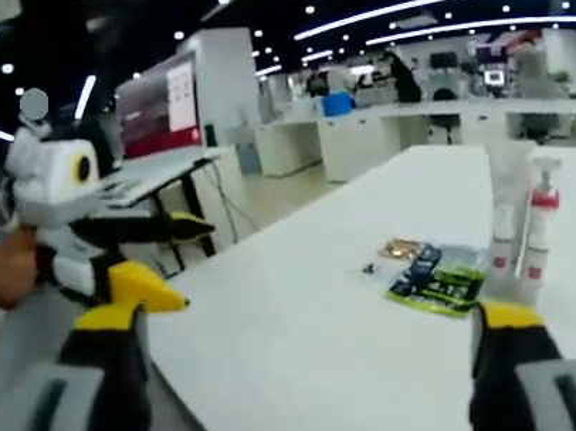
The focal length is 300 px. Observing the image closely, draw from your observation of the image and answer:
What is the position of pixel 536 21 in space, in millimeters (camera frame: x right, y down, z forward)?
(4762, -3536, 3216)

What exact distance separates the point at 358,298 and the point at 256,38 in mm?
5735

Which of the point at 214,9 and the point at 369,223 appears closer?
the point at 369,223

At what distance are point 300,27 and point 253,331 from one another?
230.93 inches

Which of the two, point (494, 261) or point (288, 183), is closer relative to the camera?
point (494, 261)

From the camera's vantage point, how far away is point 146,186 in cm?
49.7

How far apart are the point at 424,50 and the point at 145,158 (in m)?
5.702

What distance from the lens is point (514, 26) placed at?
3.561m

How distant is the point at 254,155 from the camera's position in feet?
14.328

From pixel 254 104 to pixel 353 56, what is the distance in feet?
7.704

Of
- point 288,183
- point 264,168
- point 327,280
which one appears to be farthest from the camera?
point 264,168

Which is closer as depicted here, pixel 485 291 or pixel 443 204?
pixel 485 291

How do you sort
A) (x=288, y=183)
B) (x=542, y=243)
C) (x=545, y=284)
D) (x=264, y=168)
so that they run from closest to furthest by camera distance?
1. (x=542, y=243)
2. (x=545, y=284)
3. (x=288, y=183)
4. (x=264, y=168)

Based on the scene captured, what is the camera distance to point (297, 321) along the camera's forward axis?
1.191ft

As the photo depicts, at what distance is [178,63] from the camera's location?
594 mm

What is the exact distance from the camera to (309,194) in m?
3.083

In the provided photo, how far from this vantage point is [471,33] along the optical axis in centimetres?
414.1

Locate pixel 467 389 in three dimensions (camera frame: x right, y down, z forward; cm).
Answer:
(15.5, 16.6, 20.0)

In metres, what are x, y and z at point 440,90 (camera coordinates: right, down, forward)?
(1.908, -1.536, 3.124)

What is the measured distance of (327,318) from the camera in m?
0.354

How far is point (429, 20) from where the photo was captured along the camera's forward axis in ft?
13.868

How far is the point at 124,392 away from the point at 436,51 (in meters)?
6.051

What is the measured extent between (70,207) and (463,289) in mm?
419
